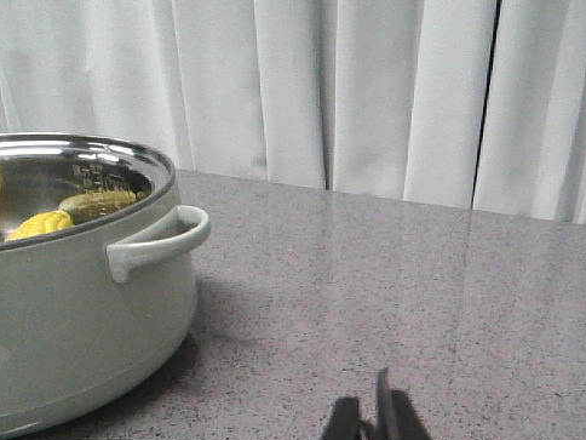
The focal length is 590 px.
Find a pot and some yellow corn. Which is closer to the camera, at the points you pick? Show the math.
Pot: at (87, 303), depth ≈ 34.2 cm
Yellow corn: at (35, 223), depth ≈ 45.2 cm
Depths: 34.2 < 45.2
Closer to the camera: pot
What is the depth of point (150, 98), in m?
0.844
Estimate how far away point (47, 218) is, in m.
0.456
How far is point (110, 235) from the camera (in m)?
0.341
